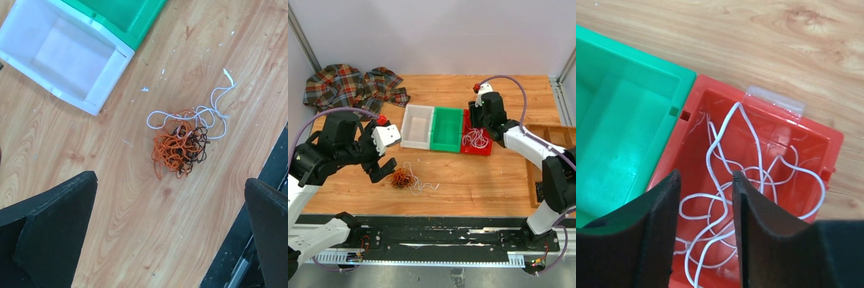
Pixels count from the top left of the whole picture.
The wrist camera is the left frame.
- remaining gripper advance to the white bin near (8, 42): 11.5 in
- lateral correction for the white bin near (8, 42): Left
